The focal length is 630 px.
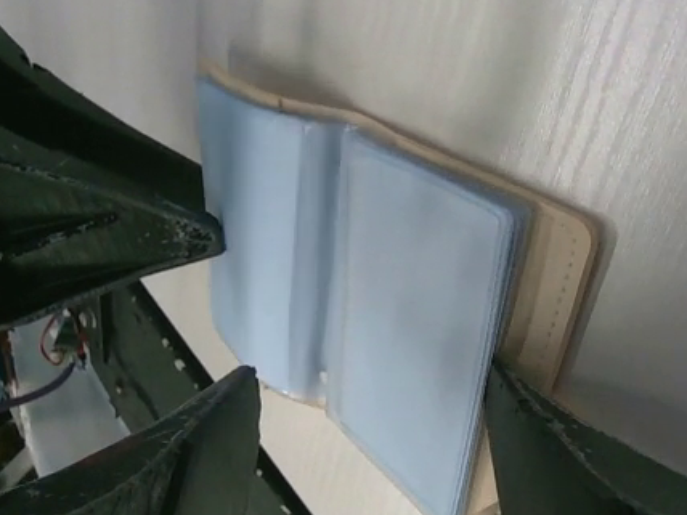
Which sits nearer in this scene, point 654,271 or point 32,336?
point 654,271

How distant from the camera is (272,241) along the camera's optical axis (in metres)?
0.196

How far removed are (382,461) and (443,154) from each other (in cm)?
9.2

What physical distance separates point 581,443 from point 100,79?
329mm

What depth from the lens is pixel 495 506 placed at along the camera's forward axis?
15.5 cm

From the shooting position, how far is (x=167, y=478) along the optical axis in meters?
0.084

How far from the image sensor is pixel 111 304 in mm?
407

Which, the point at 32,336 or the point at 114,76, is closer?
the point at 114,76

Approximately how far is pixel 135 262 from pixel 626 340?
0.159m

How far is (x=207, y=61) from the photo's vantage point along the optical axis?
0.242 m

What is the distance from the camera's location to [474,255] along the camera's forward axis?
13.7 cm

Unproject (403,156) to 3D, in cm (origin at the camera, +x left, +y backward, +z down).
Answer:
(-1.5, -15.6, -2.5)

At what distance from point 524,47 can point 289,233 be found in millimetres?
89

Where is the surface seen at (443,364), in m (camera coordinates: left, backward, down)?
(-0.025, -0.152, 0.026)

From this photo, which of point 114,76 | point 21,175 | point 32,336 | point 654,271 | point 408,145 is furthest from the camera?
point 32,336

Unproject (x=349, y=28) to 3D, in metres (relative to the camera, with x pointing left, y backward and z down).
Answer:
(-0.002, -0.171, -0.061)

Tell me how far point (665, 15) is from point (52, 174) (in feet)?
0.536

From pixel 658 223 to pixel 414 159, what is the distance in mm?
62

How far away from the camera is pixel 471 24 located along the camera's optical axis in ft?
0.450

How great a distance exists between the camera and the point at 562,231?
0.412ft

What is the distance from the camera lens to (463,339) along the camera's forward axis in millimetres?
146

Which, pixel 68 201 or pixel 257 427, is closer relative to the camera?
pixel 257 427

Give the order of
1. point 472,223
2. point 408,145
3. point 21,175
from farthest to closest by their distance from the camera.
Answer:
point 21,175, point 408,145, point 472,223
